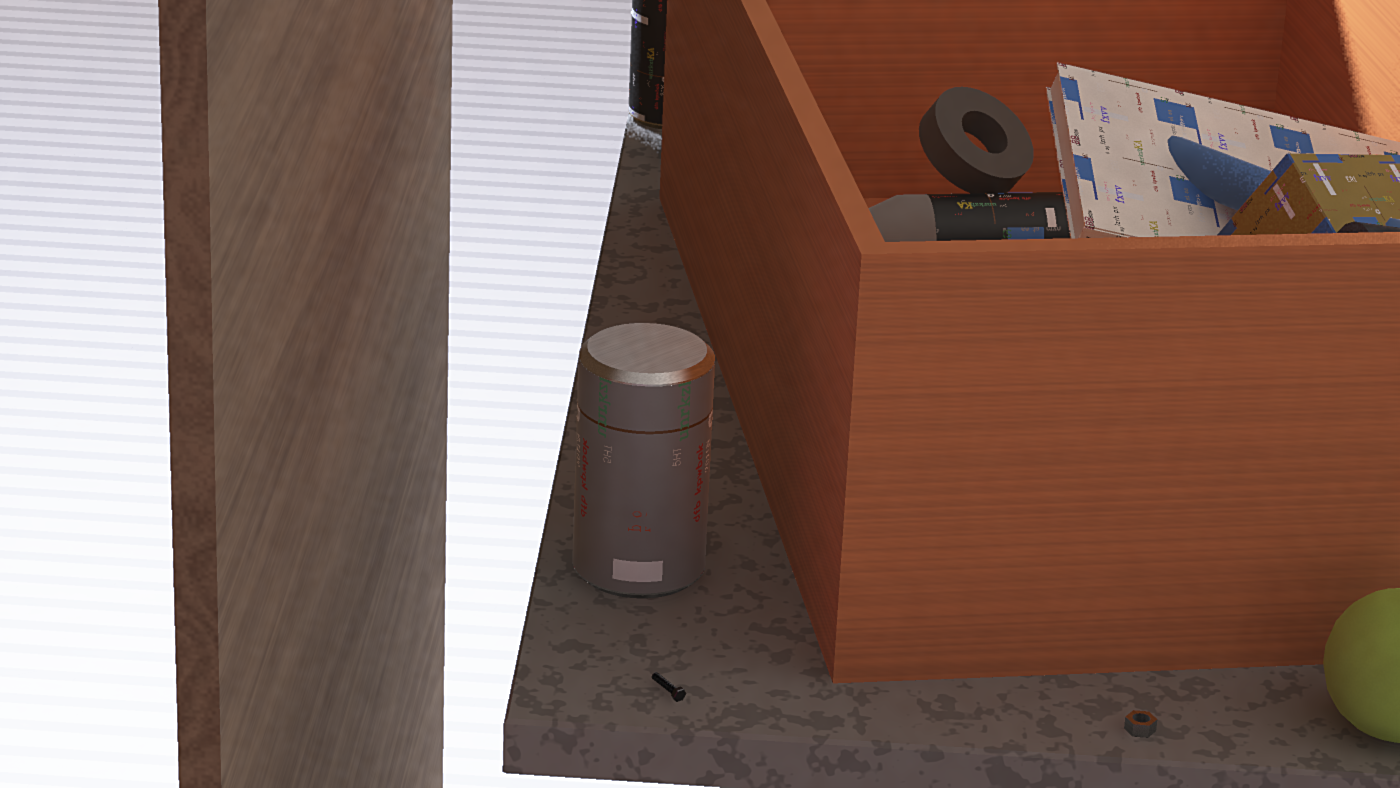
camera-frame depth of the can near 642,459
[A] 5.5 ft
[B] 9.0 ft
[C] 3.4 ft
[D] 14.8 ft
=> A
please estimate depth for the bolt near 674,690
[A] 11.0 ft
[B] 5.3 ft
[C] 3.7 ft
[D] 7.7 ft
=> B
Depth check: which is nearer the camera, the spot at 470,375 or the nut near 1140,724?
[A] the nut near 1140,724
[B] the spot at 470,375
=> A
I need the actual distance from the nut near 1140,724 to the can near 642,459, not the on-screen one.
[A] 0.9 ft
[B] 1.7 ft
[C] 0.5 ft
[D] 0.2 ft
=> A
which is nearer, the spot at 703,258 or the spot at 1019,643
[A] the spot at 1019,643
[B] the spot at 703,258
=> A
